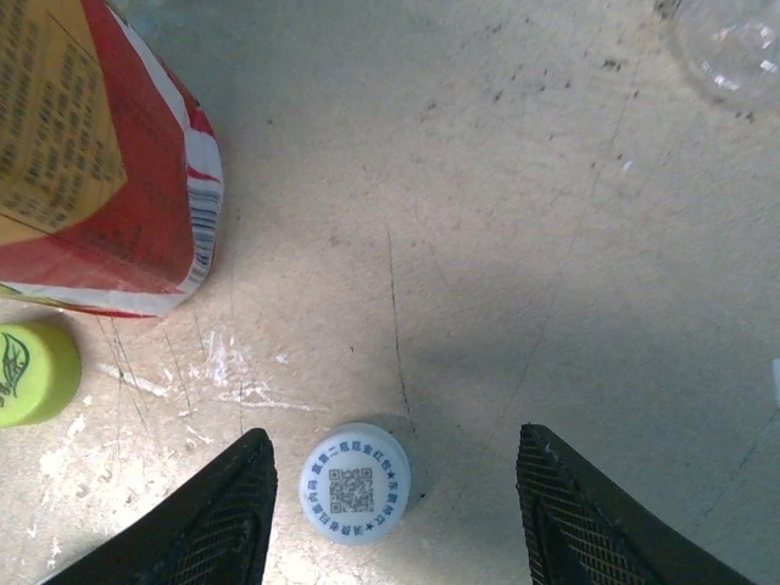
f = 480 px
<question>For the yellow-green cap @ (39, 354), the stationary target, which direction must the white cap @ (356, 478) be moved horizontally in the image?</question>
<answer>left</answer>
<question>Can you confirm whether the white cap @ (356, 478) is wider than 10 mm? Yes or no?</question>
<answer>yes</answer>
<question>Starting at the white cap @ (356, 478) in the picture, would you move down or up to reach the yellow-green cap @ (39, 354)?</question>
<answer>up</answer>
